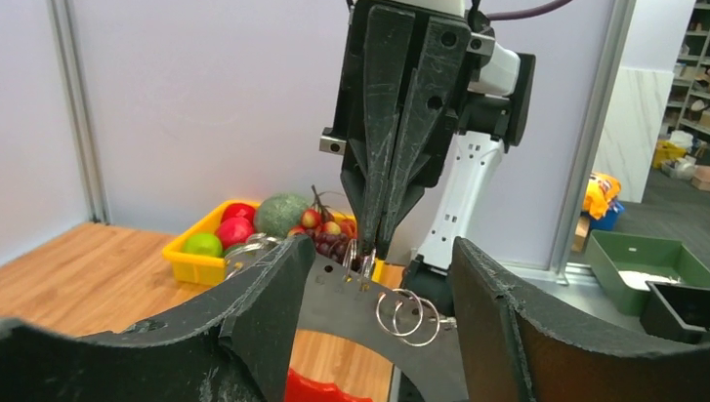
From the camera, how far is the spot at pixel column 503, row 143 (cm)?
56
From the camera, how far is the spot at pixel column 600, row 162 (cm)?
363
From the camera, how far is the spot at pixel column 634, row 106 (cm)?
343
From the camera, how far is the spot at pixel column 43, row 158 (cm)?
85
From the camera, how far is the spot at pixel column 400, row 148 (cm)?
21
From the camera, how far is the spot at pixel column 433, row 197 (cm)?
85
